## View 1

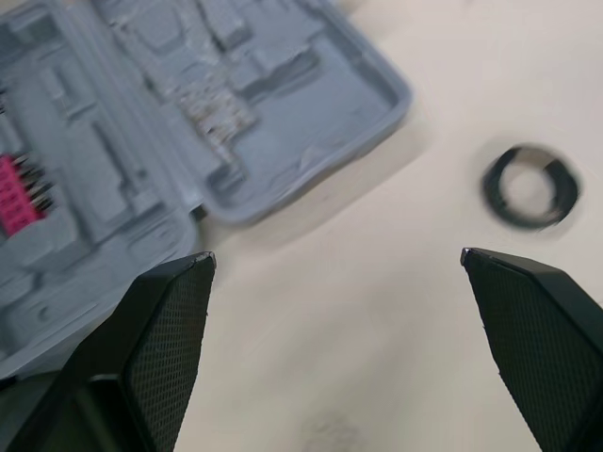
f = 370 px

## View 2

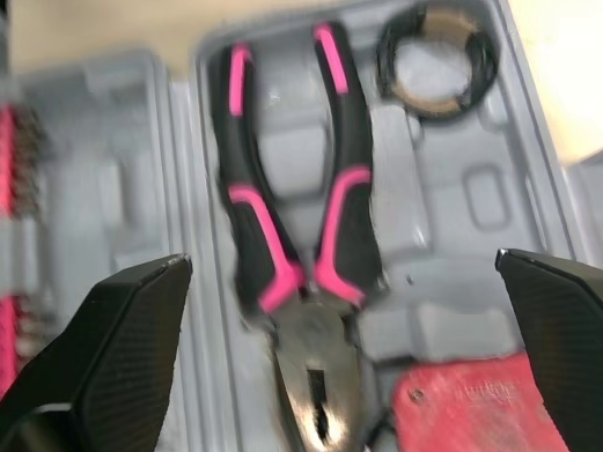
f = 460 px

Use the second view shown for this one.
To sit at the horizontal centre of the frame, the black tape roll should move left.
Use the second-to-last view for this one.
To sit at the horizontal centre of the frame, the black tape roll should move left.
